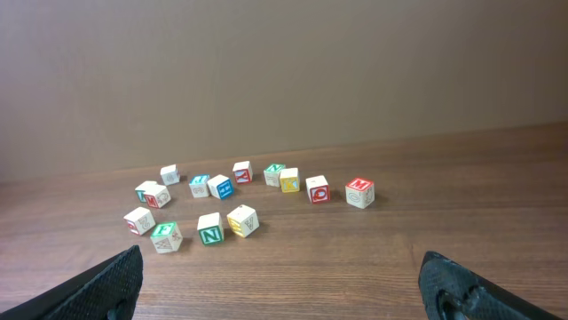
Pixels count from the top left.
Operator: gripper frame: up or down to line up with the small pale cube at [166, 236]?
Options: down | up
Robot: down
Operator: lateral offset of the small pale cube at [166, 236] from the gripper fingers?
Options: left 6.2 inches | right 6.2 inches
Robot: left 6.2 inches
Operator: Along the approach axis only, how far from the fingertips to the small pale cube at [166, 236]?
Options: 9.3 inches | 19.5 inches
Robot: 9.3 inches
